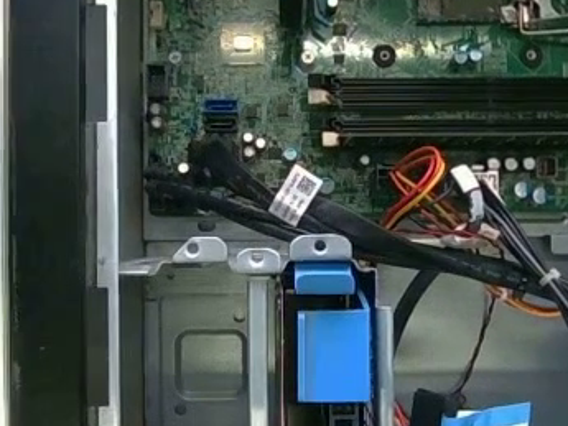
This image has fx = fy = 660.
line length the disk at (331, 354) to the motherboard at (455, 18) (metres)	0.212
depth at the disk at (331, 354) (metres)	0.186
the spot at pixel (193, 148) depth from viewpoint (metres)	0.293
farther from camera (the motherboard at (455, 18) vs the spot at pixel (33, 387))	motherboard at (455, 18)
closest between the spot at pixel (524, 413) and the spot at pixel (506, 237)	spot at pixel (524, 413)
